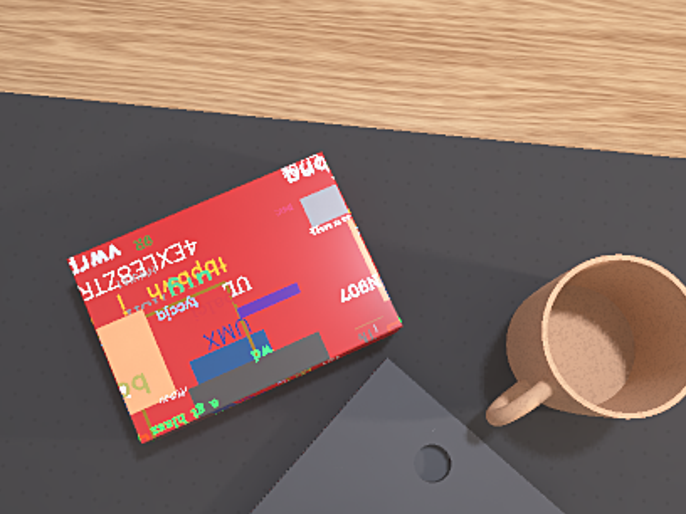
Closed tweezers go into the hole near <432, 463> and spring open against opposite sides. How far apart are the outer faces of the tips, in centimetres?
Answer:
2.4
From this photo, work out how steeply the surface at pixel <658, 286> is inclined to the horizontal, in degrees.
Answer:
89
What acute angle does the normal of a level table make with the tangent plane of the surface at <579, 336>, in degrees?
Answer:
90
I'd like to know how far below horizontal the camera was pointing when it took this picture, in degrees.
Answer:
76
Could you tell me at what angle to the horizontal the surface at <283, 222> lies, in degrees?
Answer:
0
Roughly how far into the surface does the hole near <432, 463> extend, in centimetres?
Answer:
0.7
